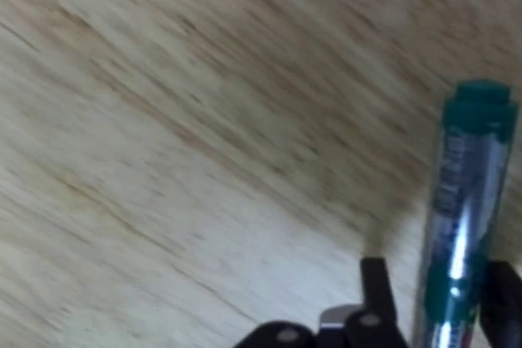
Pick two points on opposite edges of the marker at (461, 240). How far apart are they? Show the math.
Real size ≈ 1.8 cm
Edges: (424, 234), (489, 245)
Size in the image = √((489 - 424)² + (245 - 234)²) = 66 px
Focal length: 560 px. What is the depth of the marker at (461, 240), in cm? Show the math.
Distance from the camera = focal length × real size / size in the image = 560 × 1.8 / 66 = 15.3 cm
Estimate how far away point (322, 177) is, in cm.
16.8
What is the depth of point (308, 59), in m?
0.156
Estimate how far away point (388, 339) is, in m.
0.120
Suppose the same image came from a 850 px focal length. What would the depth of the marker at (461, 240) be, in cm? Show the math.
Distance from the camera = focal length × real size / size in the image = 850 × 1.8 / 66 = 23.2 cm
